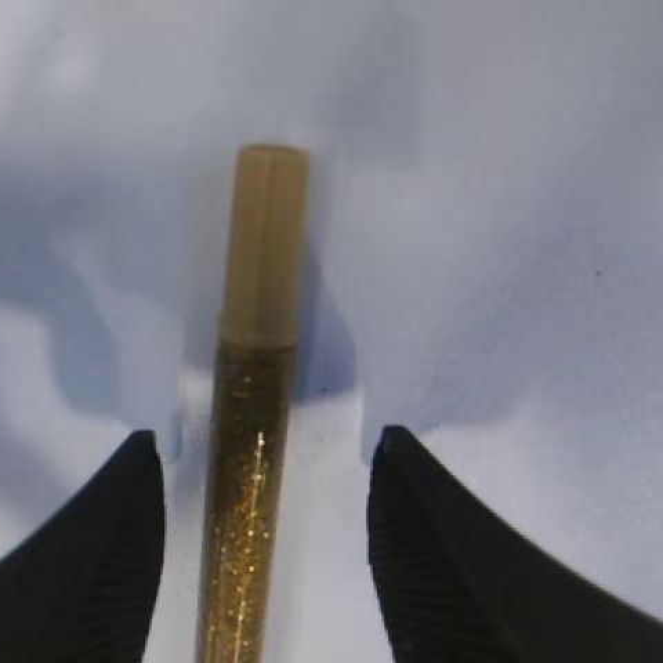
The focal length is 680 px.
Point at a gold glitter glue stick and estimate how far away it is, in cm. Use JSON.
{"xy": [245, 513], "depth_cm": 12.4}
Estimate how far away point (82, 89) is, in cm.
11.4
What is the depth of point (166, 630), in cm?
15.1
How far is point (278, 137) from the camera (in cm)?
11.5
